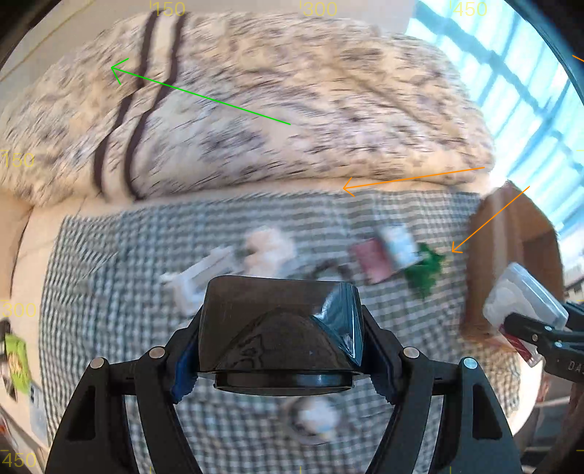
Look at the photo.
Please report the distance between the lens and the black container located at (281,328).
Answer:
about 0.076 m
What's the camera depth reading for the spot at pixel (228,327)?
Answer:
about 0.079 m
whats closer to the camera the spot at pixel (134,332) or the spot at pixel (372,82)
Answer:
the spot at pixel (134,332)
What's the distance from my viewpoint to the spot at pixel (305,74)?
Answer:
about 0.440 m
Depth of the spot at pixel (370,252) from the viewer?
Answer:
about 0.341 m
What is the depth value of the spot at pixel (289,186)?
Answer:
about 0.388 m
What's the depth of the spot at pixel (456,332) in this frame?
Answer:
about 0.281 m
